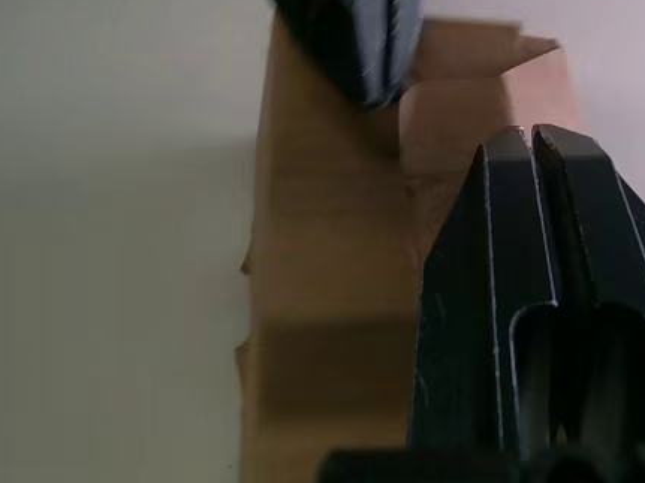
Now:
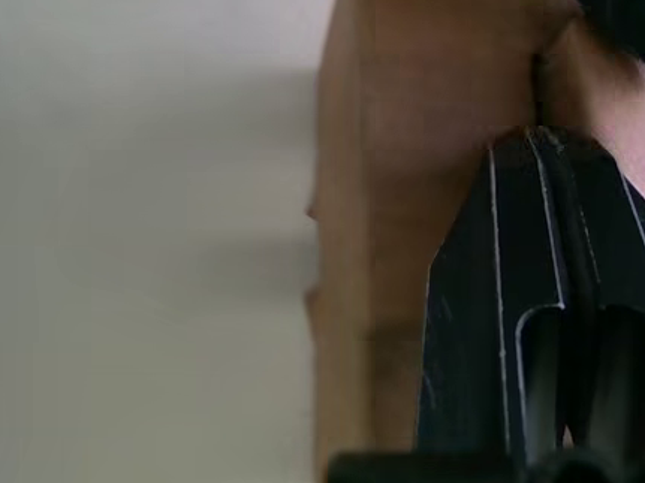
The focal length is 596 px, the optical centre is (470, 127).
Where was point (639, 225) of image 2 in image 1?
on the gripper
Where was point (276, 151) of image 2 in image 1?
[214, 214]
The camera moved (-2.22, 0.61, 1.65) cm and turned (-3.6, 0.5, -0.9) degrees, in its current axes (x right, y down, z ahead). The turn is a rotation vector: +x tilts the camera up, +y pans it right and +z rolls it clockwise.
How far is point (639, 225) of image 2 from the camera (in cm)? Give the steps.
Same point in image 1: it moves with the camera, so can't triangulate
Depth: about 7.0 cm
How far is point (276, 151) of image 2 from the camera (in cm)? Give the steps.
Same point in image 1: (214, 214)
Lens distortion: small
With the camera's turn undone = (214, 214) rotated by (3.6, -0.5, 0.9) degrees = (209, 172)
Disparity in x = 209 - 276 = -67 px
Pixels from centre = 209 - 470 = -261 px
Depth = (focal length * move right - pixels from centre * move ahead) / disparity = (596 * (-2.22) - (-261) * 1.65) / (-67) = (-1323.12 - (-430.65)) / (-67) = -892.47 / (-67) = 13.3 cm
